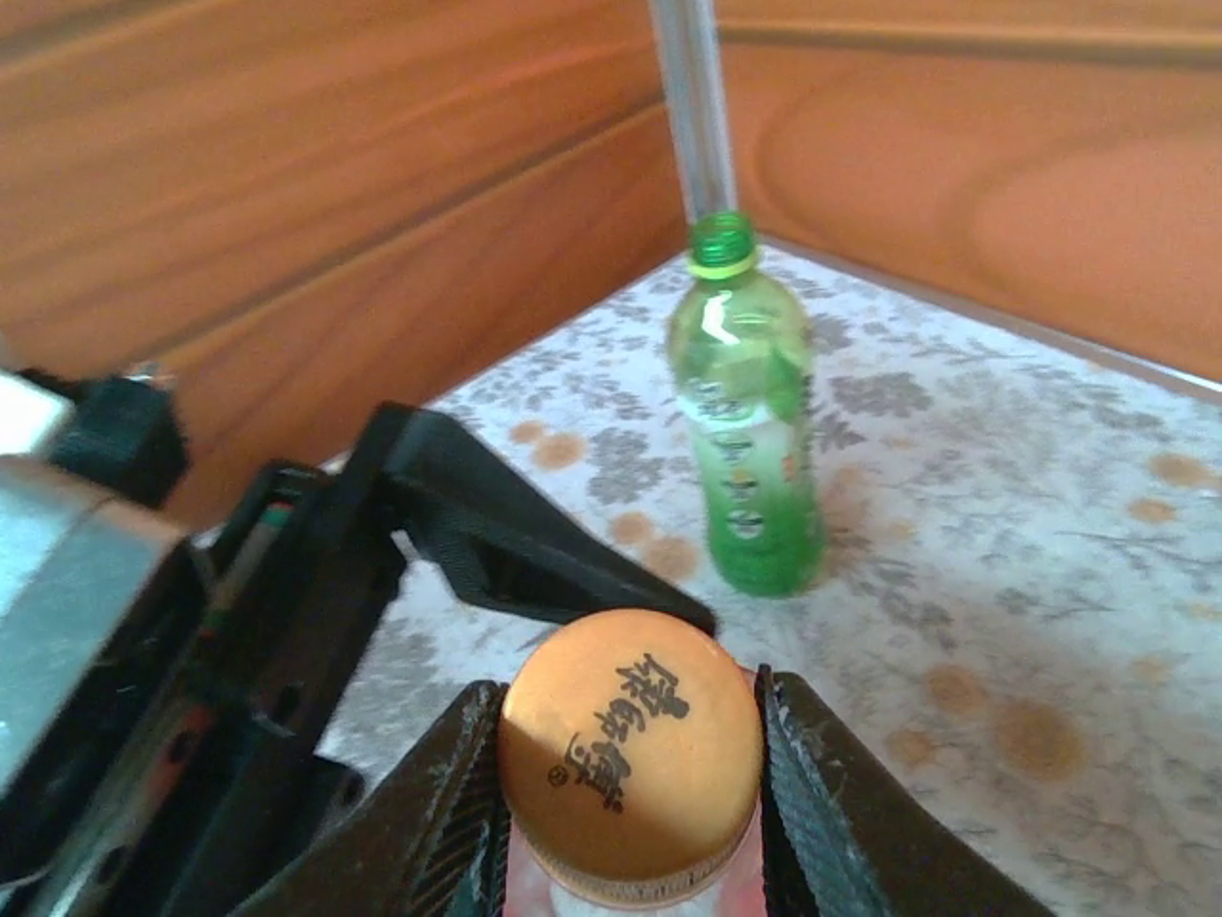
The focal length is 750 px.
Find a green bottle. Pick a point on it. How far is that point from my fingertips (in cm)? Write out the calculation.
Where the fingertips would meet: at (629, 714), depth ≈ 9.6 cm
Green bottle: at (739, 335), depth ≈ 31.2 cm
Ahead = object depth - fingertip depth = 31.2 - 9.6 = 21.6 cm
Right of the fingertips ≈ 5.1 cm
Down from the fingertips ≈ -8.7 cm
Total distance = sqrt(ahead^2 + right^2 + down^2) = sqrt(21.6^2 + 5.1^2 + (-8.7)^2) = 23.8 cm
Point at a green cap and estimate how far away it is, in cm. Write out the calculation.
Location: (722, 237)
Edges: (722, 213), (722, 277)
Span in the image = 277 - 213 = 64 px
Physical span ≈ 2.8 cm
Depth = focal length * physical span / span in the image = 750 * 2.8 / 64 = 32.8 cm
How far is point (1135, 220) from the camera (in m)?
0.485
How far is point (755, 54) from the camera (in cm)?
67.0
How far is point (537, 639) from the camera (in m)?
0.445
